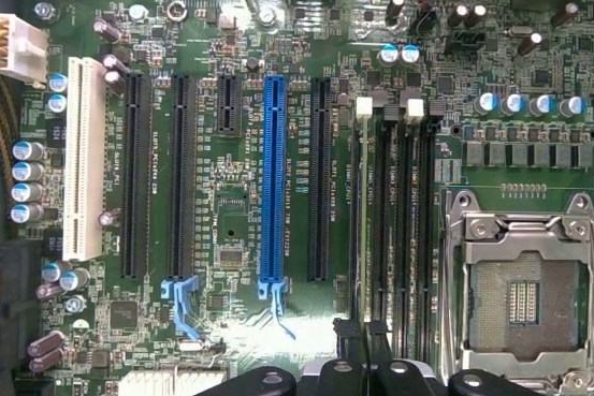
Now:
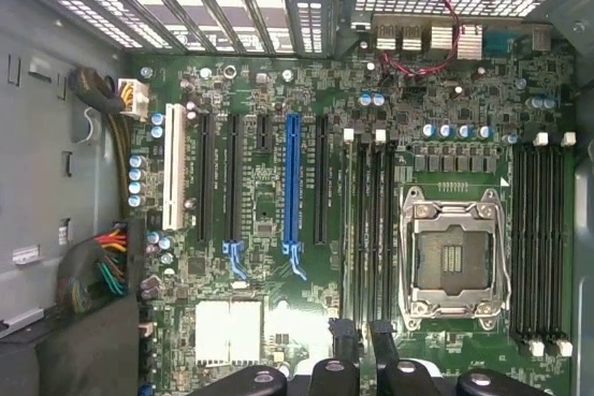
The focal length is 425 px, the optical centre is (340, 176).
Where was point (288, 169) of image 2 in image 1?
[267, 162]
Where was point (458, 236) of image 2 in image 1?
[532, 268]
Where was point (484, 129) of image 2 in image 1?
[575, 100]
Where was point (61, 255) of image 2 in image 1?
out of view
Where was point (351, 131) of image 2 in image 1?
[369, 101]
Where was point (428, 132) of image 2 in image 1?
[487, 105]
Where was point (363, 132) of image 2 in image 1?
[387, 104]
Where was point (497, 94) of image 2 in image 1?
[591, 49]
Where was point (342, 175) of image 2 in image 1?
[352, 172]
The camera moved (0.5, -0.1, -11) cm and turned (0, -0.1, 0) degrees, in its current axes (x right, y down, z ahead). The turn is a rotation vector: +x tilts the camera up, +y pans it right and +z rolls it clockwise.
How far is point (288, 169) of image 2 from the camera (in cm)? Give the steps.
Same point in image 1: (267, 162)
Lens distortion: small
With the camera's turn undone = (267, 162) rotated by (0, 0.1, 0) degrees = (268, 162)
Disparity in x = 268 - 288 = -20 px
Pixels from centre = 268 - 340 = -72 px
Depth = (focal length · move right - pixels from centre · move ahead) / disparity = (425 · 0.5 - (-72) · (-11)) / (-20) = (212.5 - 792) / (-20) = -579.5 / (-20) = 29.0 cm
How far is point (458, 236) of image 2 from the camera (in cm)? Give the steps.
Same point in image 1: (532, 268)
Lens distortion: small
With the camera's turn undone = (532, 268) rotated by (0, 0.1, 0) degrees = (533, 268)
Disparity in x = 533 - 458 = 75 px
Pixels from centre = 533 - 340 = 193 px
Depth = (focal length · move right - pixels from centre · move ahead) / disparity = (425 · 0.5 - 193 · (-11)) / 75 = (212.5 - (-2123)) / 75 = 2335.5 / 75 = 31.1 cm
